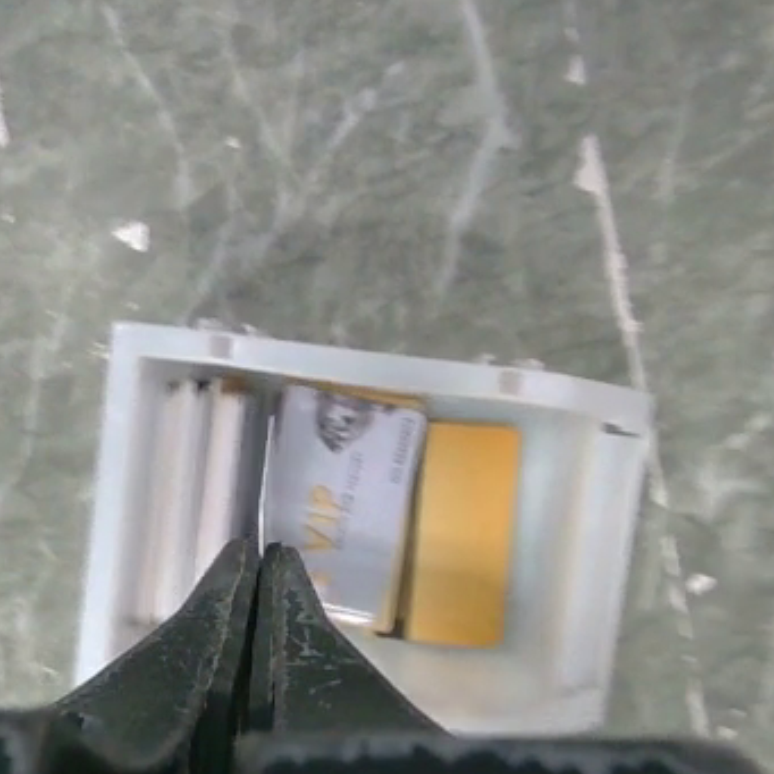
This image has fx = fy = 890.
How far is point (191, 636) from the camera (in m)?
0.100
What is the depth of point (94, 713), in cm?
7.9
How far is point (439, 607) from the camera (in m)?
0.343
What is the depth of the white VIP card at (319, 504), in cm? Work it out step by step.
Physical size ≈ 5.5 cm
Edges: (267, 496), (408, 519)
Apparent size = sqrt((408 - 267)^2 + (519 - 496)^2) = 143 px
Depth = focal length * physical size / apparent size = 890 * 5.5 / 143 = 34.2 cm
